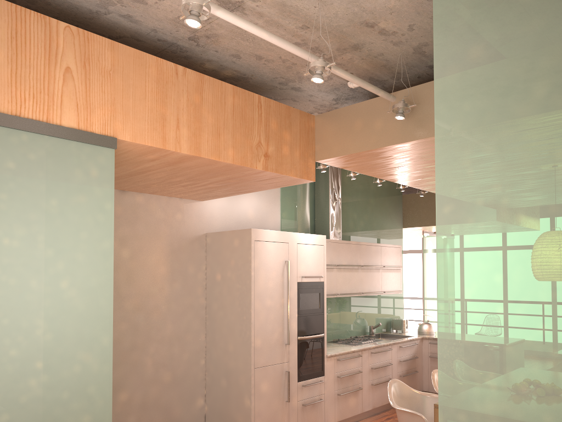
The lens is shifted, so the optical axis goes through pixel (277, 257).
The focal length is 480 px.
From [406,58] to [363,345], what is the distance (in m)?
3.79

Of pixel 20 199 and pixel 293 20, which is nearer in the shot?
pixel 20 199

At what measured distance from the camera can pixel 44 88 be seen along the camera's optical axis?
101 inches

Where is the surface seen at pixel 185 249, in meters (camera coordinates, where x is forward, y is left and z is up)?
(5.07, 0.97, 0.09)

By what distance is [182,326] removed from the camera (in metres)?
5.02

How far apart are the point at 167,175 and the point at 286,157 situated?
97cm

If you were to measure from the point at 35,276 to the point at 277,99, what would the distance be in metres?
2.72

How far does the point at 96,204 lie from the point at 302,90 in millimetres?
2187

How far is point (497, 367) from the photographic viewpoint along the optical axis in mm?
2075

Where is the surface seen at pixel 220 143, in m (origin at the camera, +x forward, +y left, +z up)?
(3.41, 0.40, 0.80)

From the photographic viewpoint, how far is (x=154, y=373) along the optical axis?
4.77 metres

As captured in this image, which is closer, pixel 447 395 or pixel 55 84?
pixel 447 395

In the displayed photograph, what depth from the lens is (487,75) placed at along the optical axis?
7.01ft

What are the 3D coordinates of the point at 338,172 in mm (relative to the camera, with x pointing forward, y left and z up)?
(6542, -830, 1158)

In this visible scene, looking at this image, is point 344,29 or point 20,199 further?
point 344,29

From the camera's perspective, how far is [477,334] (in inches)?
84.1

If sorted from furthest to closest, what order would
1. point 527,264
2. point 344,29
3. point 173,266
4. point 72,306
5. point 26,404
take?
point 173,266, point 344,29, point 72,306, point 26,404, point 527,264

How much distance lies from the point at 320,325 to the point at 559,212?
377cm

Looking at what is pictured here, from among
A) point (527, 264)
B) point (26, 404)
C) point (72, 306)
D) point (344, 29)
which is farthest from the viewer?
point (344, 29)

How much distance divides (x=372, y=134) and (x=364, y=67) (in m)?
0.51

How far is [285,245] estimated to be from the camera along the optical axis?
513 cm

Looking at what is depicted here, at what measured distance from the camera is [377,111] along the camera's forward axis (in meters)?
3.75

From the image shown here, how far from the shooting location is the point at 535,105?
78.6 inches
